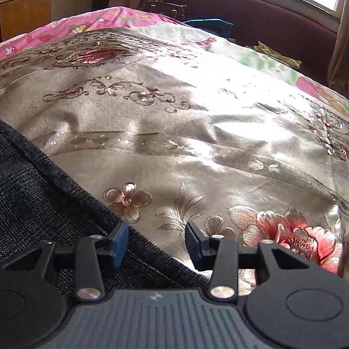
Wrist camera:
Check if the spot at pixel (234, 109) is closer to camera than the spot at pixel (229, 334).
No

What is the direct line distance between the spot at pixel (140, 157) and the spot at pixel (308, 149)?
255 mm

farther from camera: the spot at pixel (114, 293) or the spot at pixel (168, 125)?
The spot at pixel (168, 125)

Which of the spot at pixel (308, 149) and the spot at pixel (172, 204) is the camera farther from?
The spot at pixel (308, 149)

How far is the spot at pixel (140, 157) from me, looking through this camera?
234 mm

